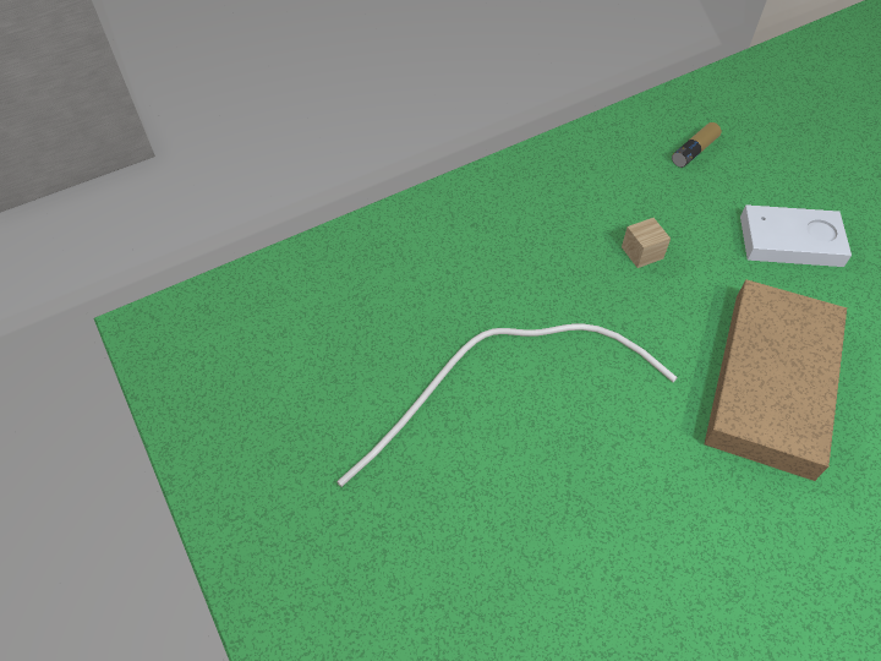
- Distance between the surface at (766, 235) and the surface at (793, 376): 16.4 cm
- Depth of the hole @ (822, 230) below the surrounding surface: 0.3 cm
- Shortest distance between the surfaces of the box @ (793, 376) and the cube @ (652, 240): 7.6 cm
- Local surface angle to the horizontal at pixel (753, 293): 0 deg
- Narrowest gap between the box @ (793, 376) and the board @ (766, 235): 5.0 cm
